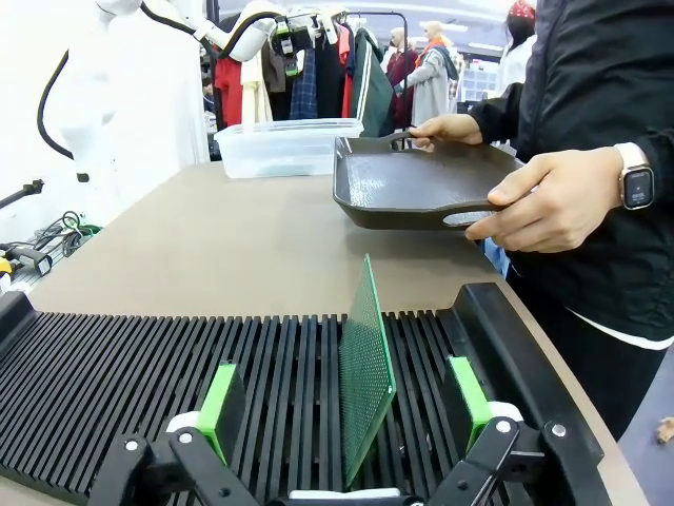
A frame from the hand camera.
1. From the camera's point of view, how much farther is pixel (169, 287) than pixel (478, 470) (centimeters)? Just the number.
30.6
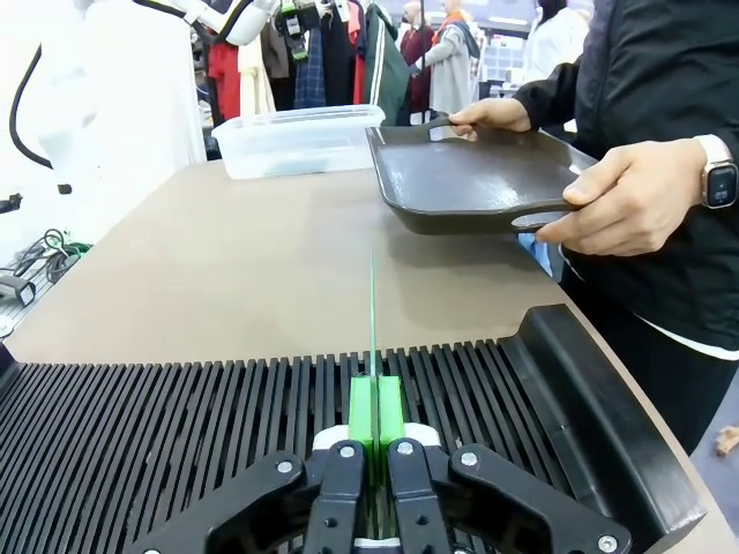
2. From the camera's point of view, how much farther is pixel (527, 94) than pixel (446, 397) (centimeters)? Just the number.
29.6
